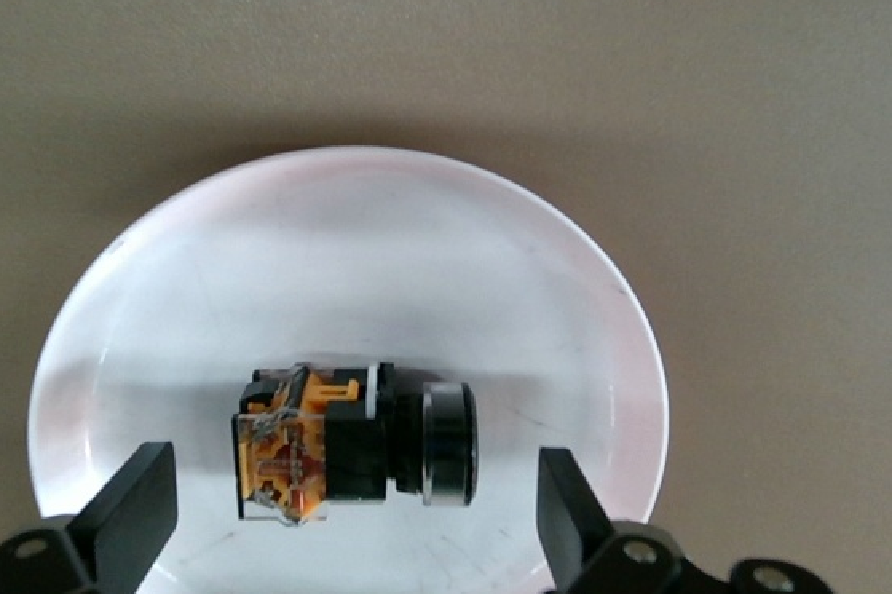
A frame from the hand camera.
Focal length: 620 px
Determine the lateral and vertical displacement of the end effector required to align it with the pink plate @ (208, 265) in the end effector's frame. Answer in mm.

45 mm to the left, 50 mm up

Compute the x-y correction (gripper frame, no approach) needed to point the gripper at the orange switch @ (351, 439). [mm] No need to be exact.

3 mm to the left, 5 mm up

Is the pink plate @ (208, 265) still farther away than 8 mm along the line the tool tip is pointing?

Yes

